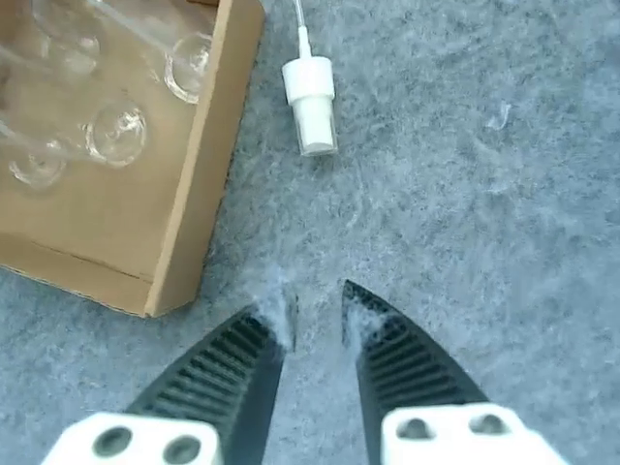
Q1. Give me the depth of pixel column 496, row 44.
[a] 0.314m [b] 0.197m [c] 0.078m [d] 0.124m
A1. b

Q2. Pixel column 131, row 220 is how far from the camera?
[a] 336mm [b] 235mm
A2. b

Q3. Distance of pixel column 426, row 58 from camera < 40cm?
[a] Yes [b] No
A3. a

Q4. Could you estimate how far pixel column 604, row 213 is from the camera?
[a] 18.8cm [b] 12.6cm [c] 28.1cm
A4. a

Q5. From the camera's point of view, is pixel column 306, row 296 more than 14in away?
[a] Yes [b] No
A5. b

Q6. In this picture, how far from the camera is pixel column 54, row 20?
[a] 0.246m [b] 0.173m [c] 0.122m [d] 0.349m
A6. a

